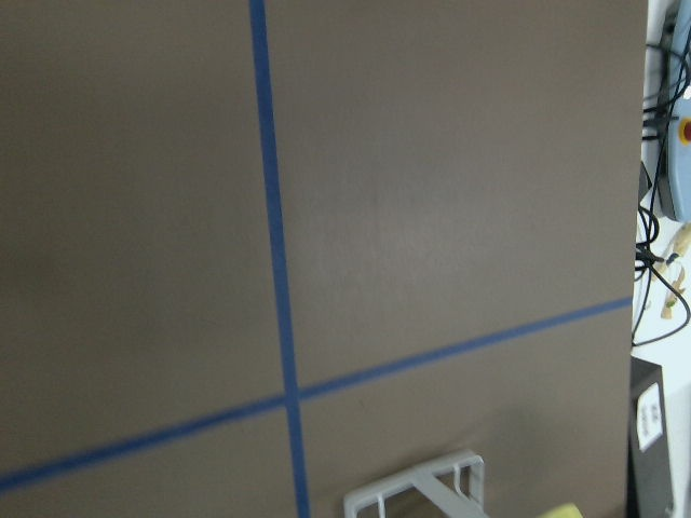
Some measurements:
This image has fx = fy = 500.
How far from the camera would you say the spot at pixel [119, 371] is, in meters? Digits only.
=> 0.297
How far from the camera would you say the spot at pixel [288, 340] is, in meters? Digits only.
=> 0.348
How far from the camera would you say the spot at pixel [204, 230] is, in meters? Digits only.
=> 0.309
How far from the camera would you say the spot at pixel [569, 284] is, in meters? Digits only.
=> 0.485
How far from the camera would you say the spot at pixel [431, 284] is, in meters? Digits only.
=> 0.402
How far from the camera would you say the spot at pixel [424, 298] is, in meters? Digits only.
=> 0.401
